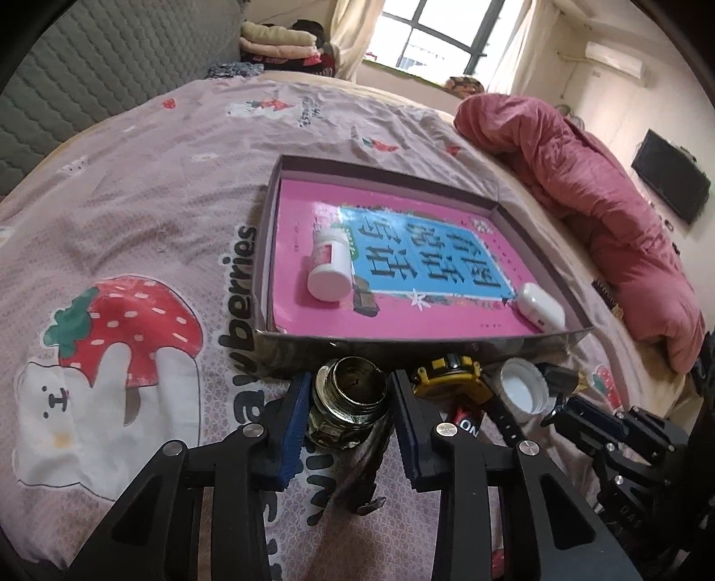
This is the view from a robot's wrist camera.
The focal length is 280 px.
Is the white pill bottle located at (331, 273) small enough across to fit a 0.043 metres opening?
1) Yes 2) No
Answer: 1
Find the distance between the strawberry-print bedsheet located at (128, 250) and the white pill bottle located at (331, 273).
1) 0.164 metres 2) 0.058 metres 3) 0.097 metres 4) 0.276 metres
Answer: 1
